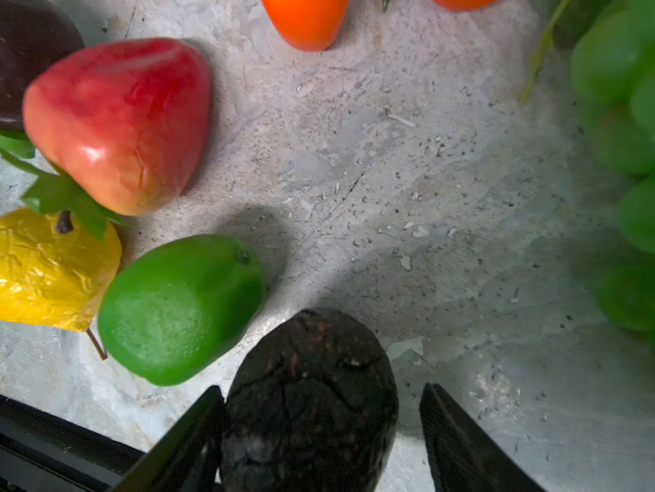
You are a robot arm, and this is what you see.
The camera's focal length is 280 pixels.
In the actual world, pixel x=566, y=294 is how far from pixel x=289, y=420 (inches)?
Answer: 4.0 inches
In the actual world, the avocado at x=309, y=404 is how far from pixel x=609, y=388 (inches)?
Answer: 4.2 inches
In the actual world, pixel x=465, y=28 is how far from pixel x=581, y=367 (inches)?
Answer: 4.8 inches
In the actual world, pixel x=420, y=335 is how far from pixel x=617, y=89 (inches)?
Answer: 3.5 inches
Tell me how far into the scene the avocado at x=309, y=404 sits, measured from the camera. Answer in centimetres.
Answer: 7.3 centimetres
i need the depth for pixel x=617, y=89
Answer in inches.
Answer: 2.4 inches
